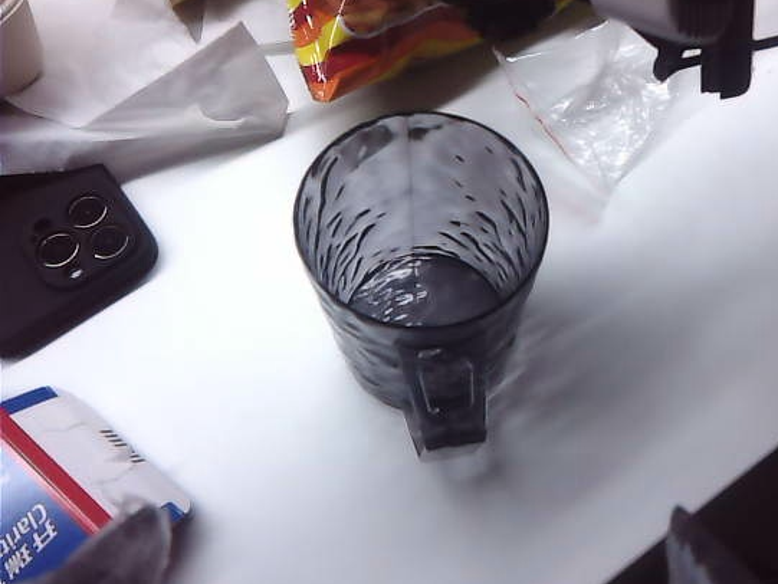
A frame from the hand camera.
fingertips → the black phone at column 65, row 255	25 centimetres
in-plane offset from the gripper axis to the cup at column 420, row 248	left: 1 centimetre and down: 5 centimetres
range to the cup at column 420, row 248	28 centimetres
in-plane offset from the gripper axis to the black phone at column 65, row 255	left: 16 centimetres and down: 5 centimetres
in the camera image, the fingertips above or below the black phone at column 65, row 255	below
